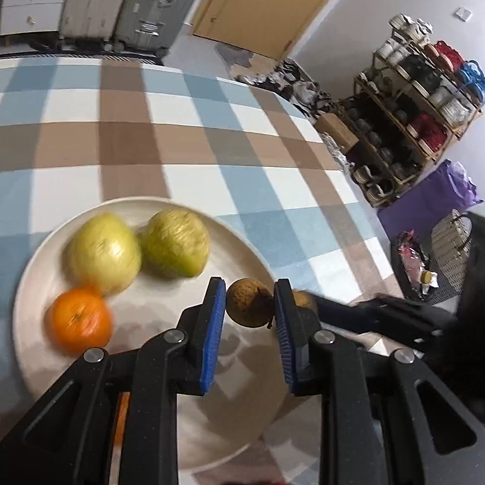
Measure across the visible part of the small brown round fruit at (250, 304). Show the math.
Actual span ≈ 2.5 cm
Endpoints: (250, 278), (250, 328)
Span in the image = 328 - 278 = 50 px
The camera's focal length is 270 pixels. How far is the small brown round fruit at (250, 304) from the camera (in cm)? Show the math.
Distance from the camera = focal length × actual span / span in the image = 270 × 2.5 / 50 = 13.5 cm
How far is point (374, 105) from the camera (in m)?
1.617
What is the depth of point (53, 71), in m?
0.273
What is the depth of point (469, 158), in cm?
129.5
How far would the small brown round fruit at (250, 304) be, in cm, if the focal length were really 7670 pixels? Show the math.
Distance from the camera = focal length × actual span / span in the image = 7670 × 2.5 / 50 = 383.5 cm
